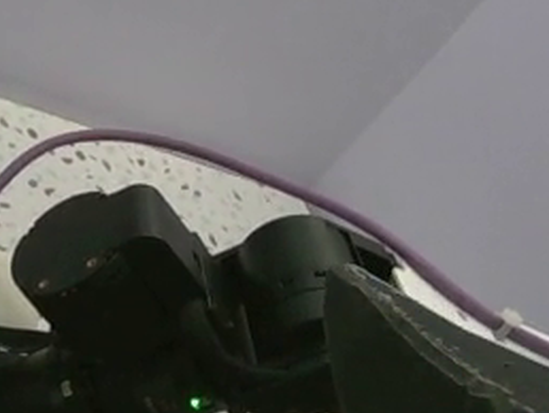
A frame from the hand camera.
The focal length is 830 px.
The surface at (226, 207) and the surface at (3, 43) sit about 40 cm from each other.
Measured from the camera, the surface at (3, 43) is 101 cm away.
The distance from the surface at (88, 318) to the surface at (437, 241) is 96 cm.
Of the two, the surface at (111, 35) and the surface at (437, 241), the farther is the surface at (437, 241).
